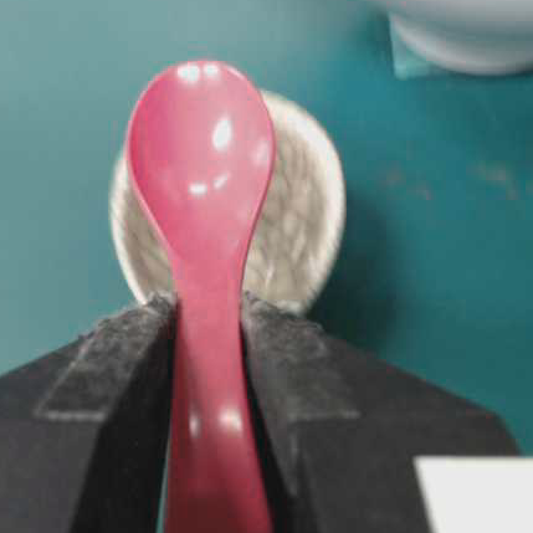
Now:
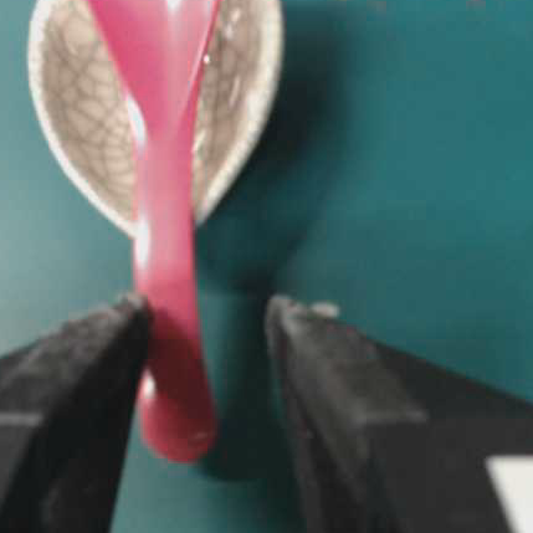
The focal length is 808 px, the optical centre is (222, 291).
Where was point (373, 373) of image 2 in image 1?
on the gripper
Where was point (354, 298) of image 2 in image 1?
hidden
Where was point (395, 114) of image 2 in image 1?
[441, 284]
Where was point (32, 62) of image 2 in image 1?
[117, 207]
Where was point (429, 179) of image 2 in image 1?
[475, 343]
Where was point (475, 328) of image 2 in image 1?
hidden
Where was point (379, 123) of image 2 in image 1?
[427, 291]
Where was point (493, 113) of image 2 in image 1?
out of view
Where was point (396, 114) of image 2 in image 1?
[443, 285]
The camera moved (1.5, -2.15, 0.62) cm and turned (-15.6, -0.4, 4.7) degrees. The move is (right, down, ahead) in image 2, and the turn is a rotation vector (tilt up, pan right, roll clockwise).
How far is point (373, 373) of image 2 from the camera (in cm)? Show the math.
Same point in image 1: it moves with the camera, so can't triangulate
Estimated depth: about 10.5 cm
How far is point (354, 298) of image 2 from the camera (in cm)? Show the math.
Same point in image 1: hidden, so can't triangulate
Estimated depth: about 19.2 cm
